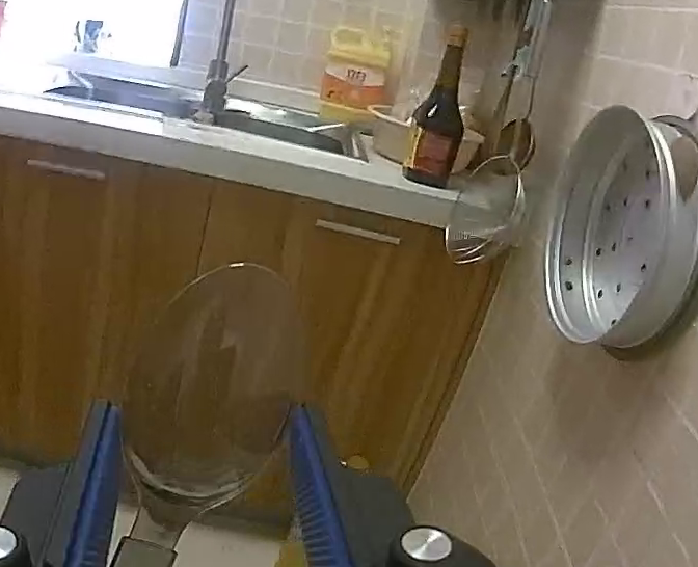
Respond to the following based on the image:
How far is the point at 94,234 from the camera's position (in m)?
1.04

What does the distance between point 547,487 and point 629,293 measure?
10.48 inches

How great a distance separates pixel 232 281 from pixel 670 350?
23.22 inches

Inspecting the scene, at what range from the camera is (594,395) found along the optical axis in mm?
722

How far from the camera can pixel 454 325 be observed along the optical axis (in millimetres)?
1140

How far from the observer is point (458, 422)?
1.15 metres

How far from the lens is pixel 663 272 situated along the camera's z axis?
1.825ft

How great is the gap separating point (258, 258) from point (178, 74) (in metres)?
0.65

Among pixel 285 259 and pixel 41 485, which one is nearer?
pixel 41 485

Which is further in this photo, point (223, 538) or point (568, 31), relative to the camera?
point (223, 538)

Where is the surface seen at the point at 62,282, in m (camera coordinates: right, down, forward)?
(-0.514, 0.000, 1.077)

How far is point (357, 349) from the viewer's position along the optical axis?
115.0 cm

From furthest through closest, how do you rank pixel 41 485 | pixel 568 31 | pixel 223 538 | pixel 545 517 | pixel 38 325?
pixel 223 538 → pixel 38 325 → pixel 568 31 → pixel 545 517 → pixel 41 485

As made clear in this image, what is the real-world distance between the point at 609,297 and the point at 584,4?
459 mm

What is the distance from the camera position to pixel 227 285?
0.12m

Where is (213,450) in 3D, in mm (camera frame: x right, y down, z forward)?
(-26, 34, 124)

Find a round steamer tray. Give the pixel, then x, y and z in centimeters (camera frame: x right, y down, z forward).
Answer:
(629, 235), at (33.7, -5.4, 71.0)

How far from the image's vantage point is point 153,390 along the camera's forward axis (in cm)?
12.0
